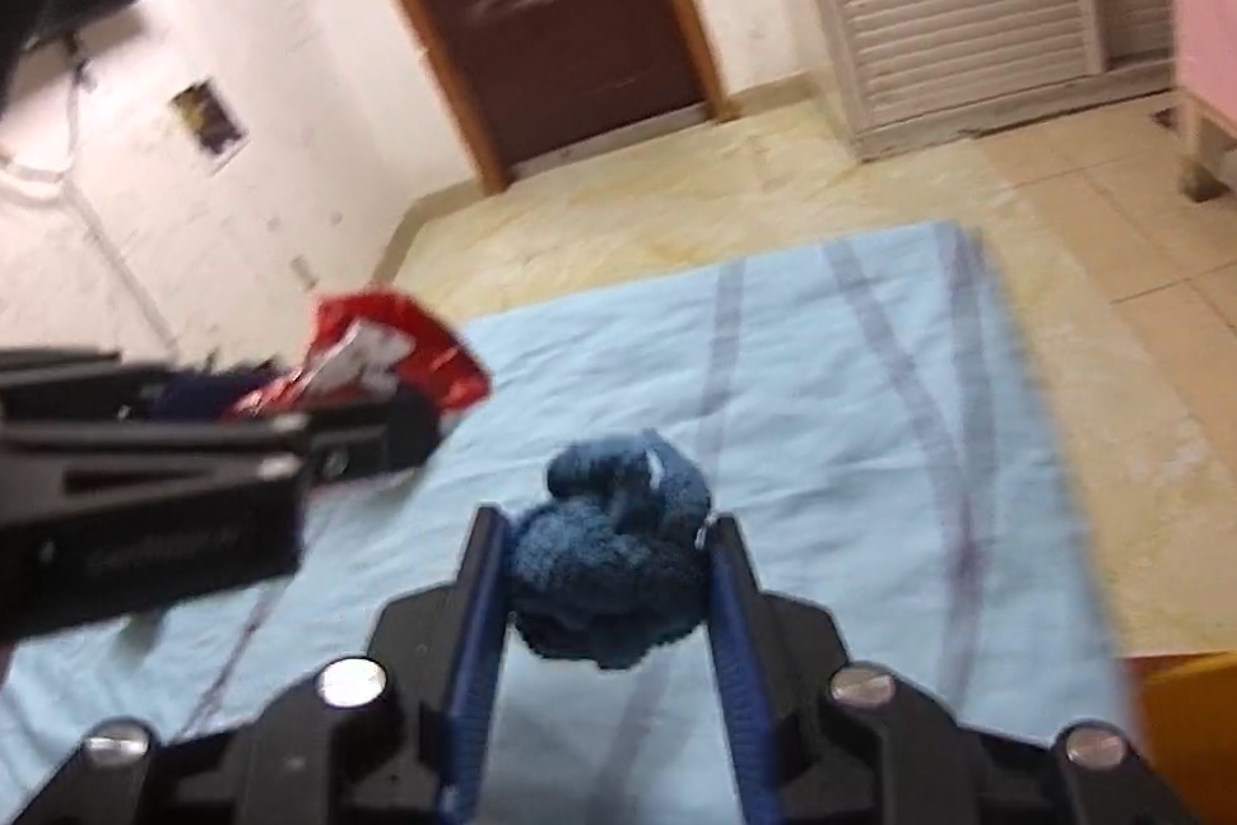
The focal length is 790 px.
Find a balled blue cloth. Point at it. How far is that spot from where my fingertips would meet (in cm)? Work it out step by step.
Where the fingertips would meet: at (609, 570), depth ~ 12.9 cm
Balled blue cloth: at (610, 559), depth ~ 10.8 cm
Ahead = object depth - fingertip depth = 10.8 - 12.9 = -2.1 cm
Right of the fingertips ~ 0.0 cm
Down from the fingertips ~ -0.8 cm
Straight-line distance = sqrt(ahead**2 + right**2 + down**2) = sqrt((-2.1)**2 + 0.0**2 + (-0.8)**2) = 2.2 cm
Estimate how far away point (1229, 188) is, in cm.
131.0
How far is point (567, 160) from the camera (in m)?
2.694
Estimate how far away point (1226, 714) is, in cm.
22.3
